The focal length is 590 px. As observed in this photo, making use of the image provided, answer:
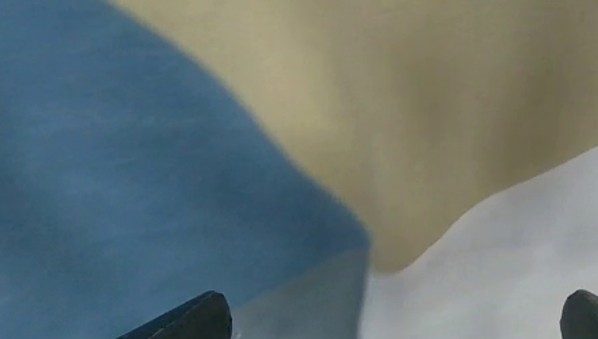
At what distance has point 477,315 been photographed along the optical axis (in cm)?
16.2

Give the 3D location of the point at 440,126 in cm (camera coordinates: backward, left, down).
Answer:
(-13.8, -3.4, -1.0)

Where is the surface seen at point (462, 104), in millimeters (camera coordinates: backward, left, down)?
(-135, -39, -15)

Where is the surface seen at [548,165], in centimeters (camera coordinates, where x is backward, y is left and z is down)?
(-13.6, -6.1, -0.1)

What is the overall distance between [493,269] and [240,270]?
0.262ft

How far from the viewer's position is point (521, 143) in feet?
0.443

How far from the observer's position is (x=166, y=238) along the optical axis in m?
0.180

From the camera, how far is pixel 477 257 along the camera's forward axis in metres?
0.152

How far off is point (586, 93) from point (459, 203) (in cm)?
4.0

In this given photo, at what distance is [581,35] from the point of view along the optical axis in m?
0.121

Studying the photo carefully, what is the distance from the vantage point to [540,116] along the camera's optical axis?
13.1 centimetres

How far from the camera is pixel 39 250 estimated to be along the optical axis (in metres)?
0.174

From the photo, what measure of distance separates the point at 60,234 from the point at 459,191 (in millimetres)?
110

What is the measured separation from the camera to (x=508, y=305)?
15.9cm

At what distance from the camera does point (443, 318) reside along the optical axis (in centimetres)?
16.3

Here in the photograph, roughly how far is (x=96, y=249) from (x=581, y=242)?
0.448ft

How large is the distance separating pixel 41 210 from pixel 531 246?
0.131m
